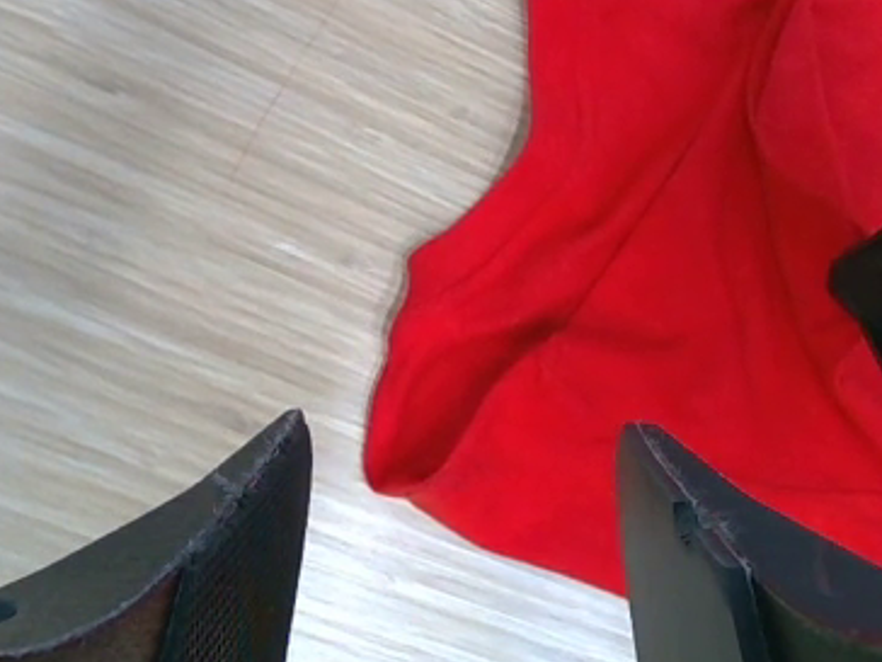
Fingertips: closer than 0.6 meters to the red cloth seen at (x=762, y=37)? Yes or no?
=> Yes.
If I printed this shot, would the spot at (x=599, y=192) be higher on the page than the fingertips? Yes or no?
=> Yes.
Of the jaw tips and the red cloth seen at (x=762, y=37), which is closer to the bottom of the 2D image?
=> The jaw tips.
